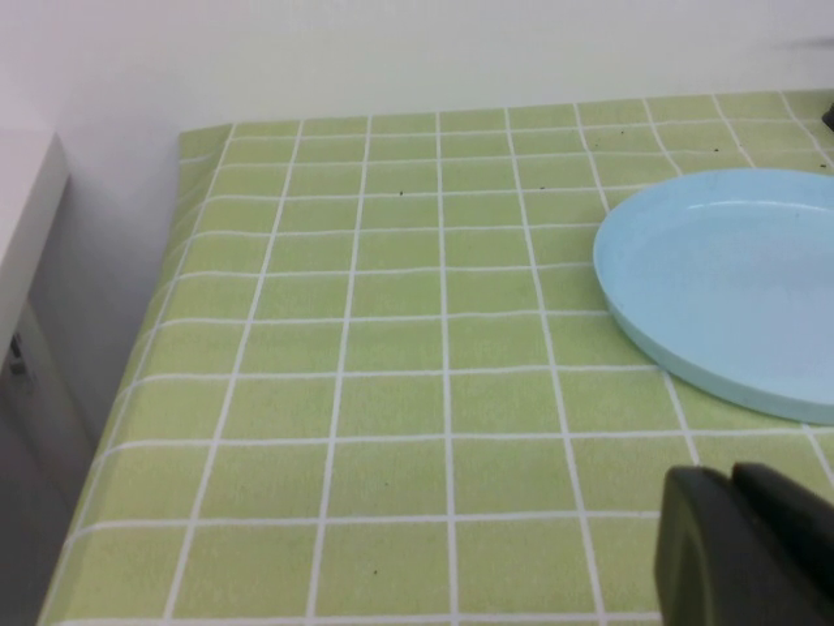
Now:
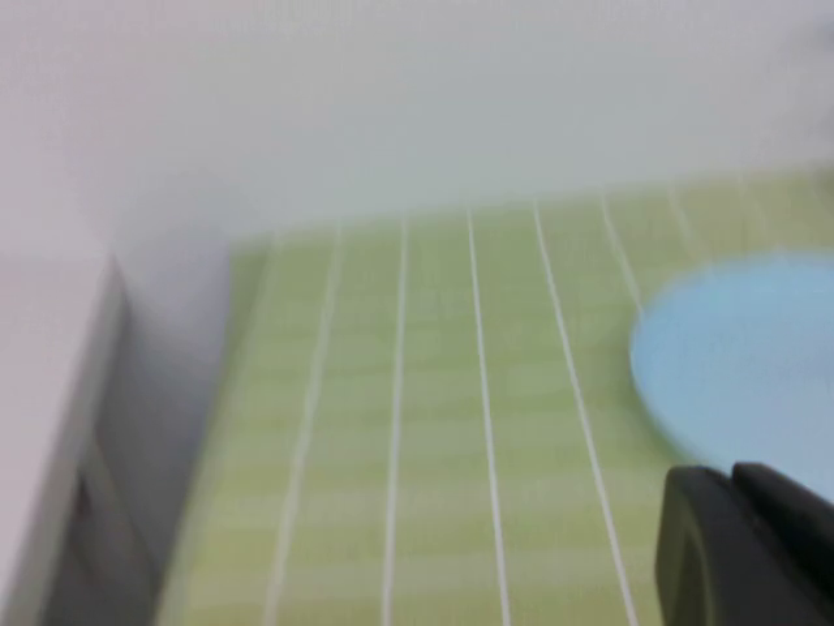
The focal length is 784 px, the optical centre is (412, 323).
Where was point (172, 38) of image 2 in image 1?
out of view
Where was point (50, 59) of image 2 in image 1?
out of view
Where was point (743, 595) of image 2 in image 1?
on the gripper
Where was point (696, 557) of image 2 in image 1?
on the gripper
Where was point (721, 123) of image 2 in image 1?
out of view
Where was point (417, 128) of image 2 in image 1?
out of view
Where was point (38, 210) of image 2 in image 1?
out of view
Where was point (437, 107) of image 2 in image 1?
out of view
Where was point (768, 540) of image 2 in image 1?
on the gripper
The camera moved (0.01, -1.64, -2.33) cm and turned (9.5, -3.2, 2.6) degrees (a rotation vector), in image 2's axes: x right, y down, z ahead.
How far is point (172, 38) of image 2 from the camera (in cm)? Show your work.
Match in image 1: out of view, so can't triangulate
Depth ≈ 50.9 cm
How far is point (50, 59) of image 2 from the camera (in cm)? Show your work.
Match in image 1: out of view, so can't triangulate
Depth ≈ 51.6 cm
